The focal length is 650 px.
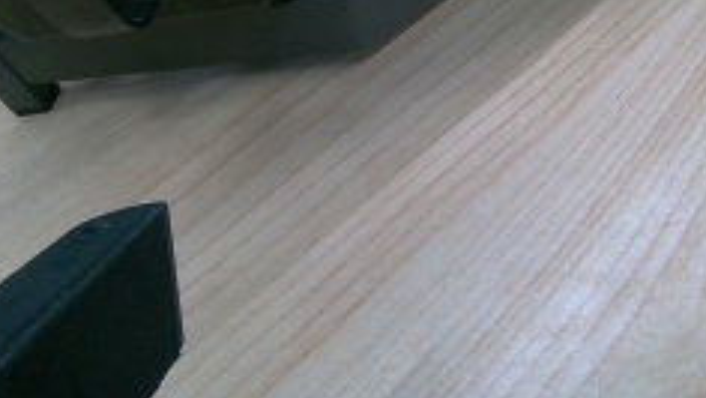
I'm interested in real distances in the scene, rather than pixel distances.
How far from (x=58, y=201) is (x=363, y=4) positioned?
8.5 centimetres

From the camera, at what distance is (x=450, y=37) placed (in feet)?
0.544

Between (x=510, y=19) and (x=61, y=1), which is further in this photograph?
(x=510, y=19)

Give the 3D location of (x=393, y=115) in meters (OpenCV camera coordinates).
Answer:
(0.010, -0.020, 0.152)

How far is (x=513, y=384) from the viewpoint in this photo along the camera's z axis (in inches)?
4.14

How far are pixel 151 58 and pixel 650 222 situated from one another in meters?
0.124

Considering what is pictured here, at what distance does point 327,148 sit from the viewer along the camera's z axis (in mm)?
150

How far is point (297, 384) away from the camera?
11.4 cm

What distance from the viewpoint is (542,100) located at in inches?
5.68

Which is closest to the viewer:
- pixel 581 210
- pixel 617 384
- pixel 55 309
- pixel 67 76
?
pixel 55 309

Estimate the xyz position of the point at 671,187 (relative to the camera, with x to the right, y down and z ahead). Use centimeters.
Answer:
(6.2, -0.2, 12.2)

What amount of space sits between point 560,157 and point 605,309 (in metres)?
0.036

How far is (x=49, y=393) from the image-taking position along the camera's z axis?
0.066 metres

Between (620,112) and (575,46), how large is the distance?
2.5 centimetres

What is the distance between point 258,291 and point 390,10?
7.3 centimetres

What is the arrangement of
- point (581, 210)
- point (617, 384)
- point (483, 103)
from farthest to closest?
1. point (483, 103)
2. point (581, 210)
3. point (617, 384)

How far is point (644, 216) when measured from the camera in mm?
119

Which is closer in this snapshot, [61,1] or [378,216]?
[61,1]

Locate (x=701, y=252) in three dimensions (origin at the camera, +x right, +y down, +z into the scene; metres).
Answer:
(0.063, 0.010, 0.112)

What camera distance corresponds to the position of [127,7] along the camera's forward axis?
123 mm

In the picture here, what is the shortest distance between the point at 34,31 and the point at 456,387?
0.364 ft

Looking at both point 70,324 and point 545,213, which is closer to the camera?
point 70,324

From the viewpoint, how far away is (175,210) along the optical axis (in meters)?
0.148
